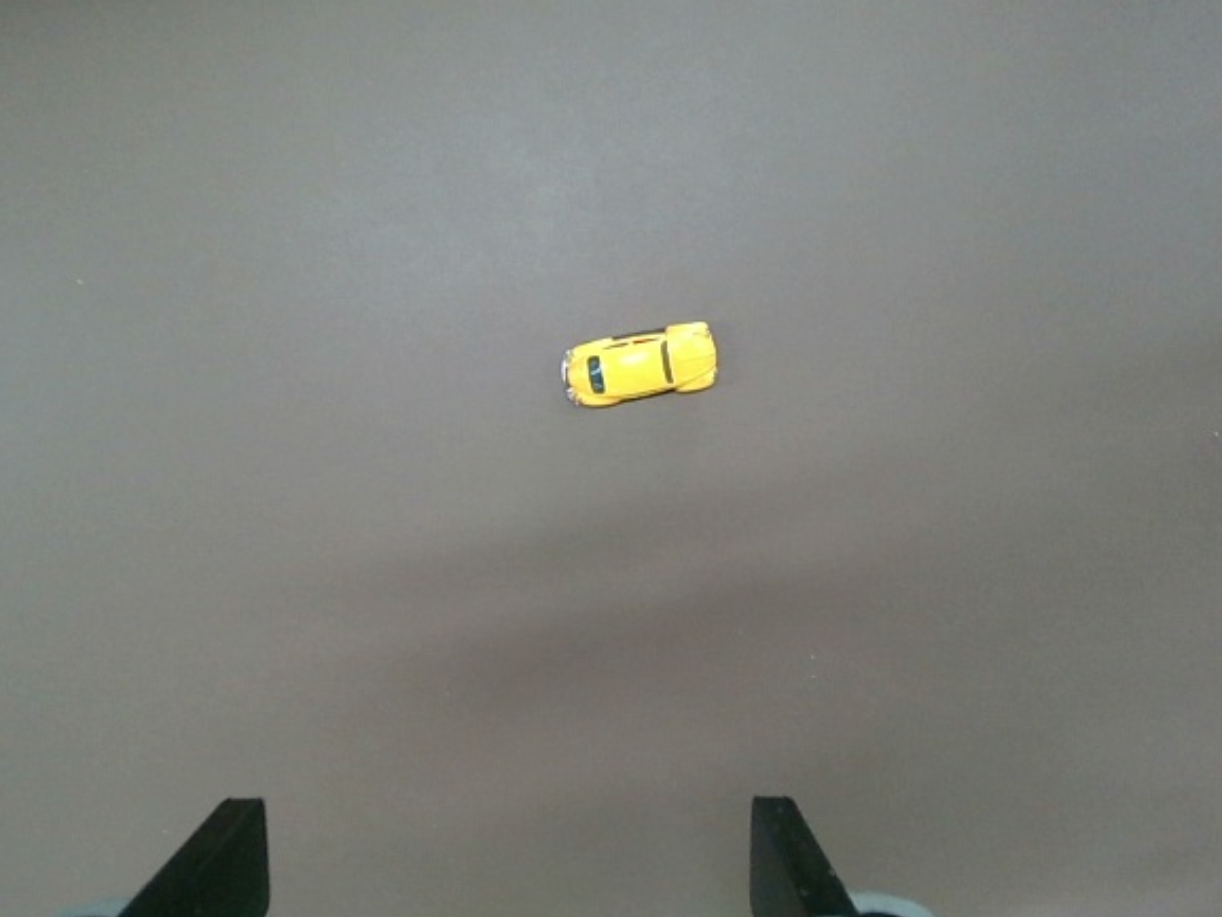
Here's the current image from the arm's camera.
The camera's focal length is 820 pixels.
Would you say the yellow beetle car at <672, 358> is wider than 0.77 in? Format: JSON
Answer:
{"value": true}
